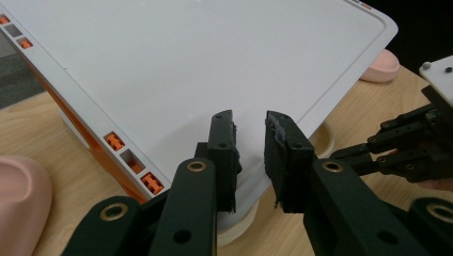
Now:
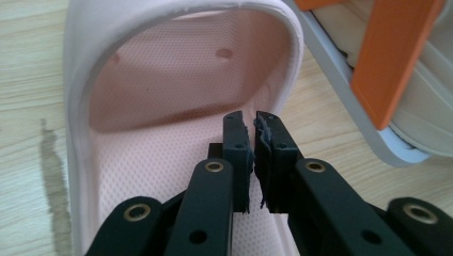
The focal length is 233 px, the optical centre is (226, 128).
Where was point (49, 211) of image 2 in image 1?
out of view
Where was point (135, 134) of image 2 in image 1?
out of view
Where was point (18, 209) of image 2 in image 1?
out of view
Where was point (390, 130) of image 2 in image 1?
hidden
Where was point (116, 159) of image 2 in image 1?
out of view
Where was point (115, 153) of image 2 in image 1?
out of view
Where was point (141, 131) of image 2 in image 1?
out of view
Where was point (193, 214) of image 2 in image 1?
on the gripper
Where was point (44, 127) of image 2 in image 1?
out of view
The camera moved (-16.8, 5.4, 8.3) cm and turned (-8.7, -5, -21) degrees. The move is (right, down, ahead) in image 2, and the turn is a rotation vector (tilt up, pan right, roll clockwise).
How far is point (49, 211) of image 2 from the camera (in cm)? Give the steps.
In image 1: out of view, so can't triangulate
Depth ≈ 10.8 cm
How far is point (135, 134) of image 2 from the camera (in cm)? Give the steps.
In image 1: out of view, so can't triangulate
Depth ≈ 11.2 cm
